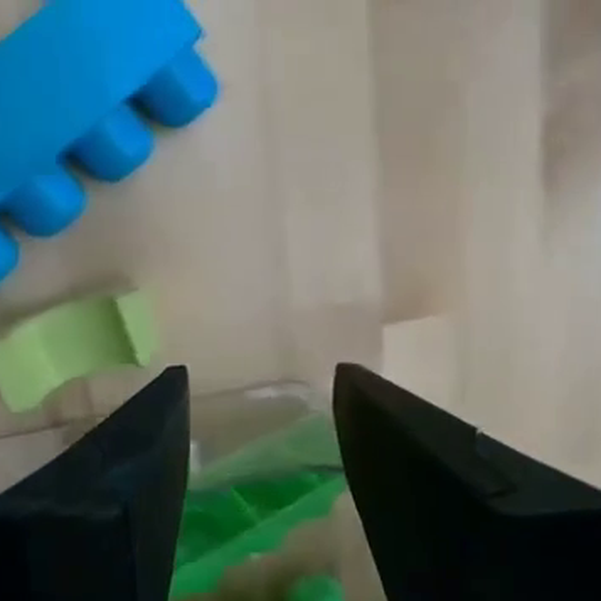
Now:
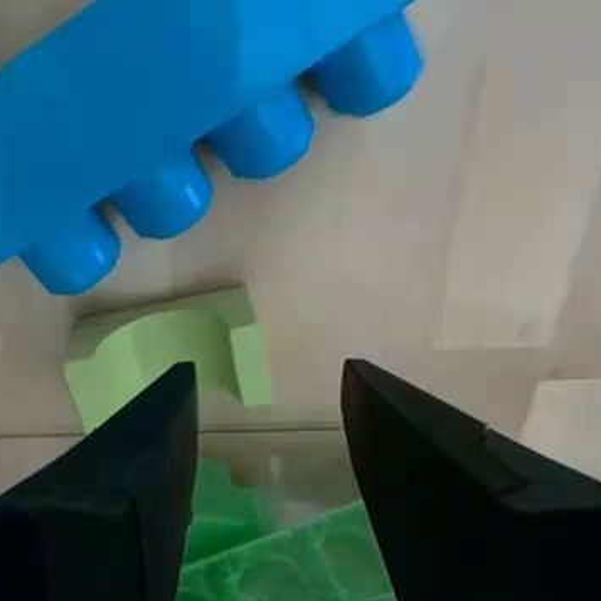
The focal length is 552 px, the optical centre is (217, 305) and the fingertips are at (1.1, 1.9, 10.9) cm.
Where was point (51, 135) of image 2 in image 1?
out of view
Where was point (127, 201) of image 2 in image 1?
[17, 206]
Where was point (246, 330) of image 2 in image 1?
[135, 308]
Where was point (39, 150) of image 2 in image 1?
out of view
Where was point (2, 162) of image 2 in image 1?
out of view
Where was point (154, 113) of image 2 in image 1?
[27, 132]
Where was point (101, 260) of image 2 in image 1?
[4, 257]
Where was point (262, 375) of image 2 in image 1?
[156, 343]
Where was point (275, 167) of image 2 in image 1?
[126, 169]
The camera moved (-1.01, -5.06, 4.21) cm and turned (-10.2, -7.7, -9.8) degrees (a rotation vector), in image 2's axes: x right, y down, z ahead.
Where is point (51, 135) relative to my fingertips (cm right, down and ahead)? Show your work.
Match in image 1: out of view, so can't triangulate
Depth by eye ~ 13.4 cm
Right of the camera = (x - centre x) * depth / focal length = (51 - 217) * 13.4 / 552 = -4.0 cm
Down from the camera = (y - centre y) * depth / focal length = (135 - 305) * 13.4 / 552 = -4.1 cm
From the fingertips = (right, down, depth) - fingertips = (-4.0, -4.1, 13.4) - (1.1, 1.9, 10.9) = (-5.1, -6.0, 2.5) cm
Between the fingers? no
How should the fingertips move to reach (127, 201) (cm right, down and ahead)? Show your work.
Match in image 1: (17, 206)
Lens distortion: small
With the camera's turn undone = (17, 206) rotated by (10.2, 7.7, 9.8) degrees = (117, 79)
Shift in y = 79 - 201 = -122 px
Pixels from centre = 79 - 305 = -226 px
Depth = (focal length * move down - pixels from centre * move ahead) / shift = (552 * (-5.06) - (-226) * 4.21) / (-122) = (-2793.12 - (-951.46)) / (-122) = -1841.66 / (-122) = 15.1 cm
Right of the camera = (x - centre x) * depth / focal length = (127 - 217) * 15.1 / 552 = -2.5 cm
Down from the camera = (y - centre y) * depth / focal length = (201 - 305) * 15.1 / 552 = -2.8 cm
From the fingertips = (right, down, depth) - fingertips = (-2.5, -2.8, 15.1) - (1.1, 1.9, 10.9) = (-3.6, -4.7, 4.2) cm
Between the fingers? no
